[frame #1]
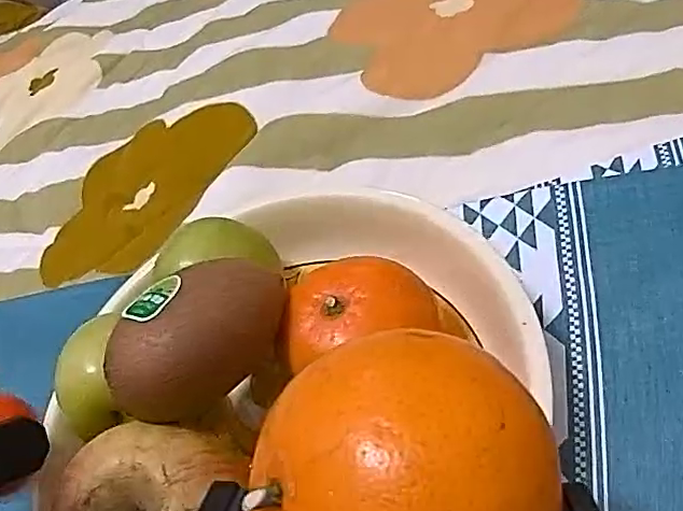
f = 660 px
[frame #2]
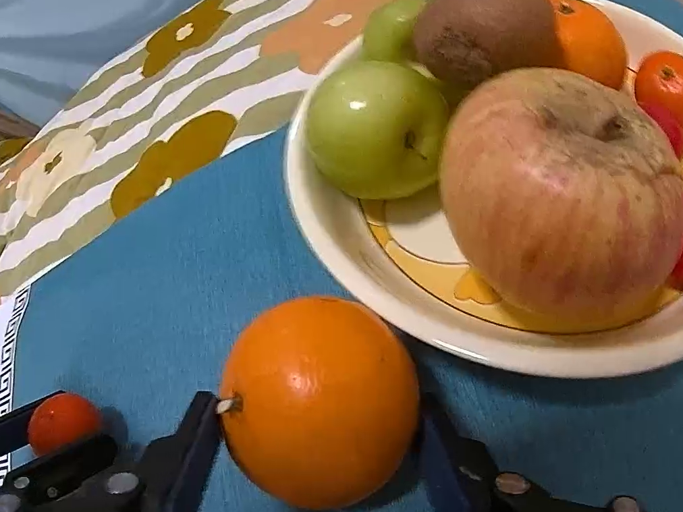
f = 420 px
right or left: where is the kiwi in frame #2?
Right
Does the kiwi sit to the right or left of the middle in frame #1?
Left
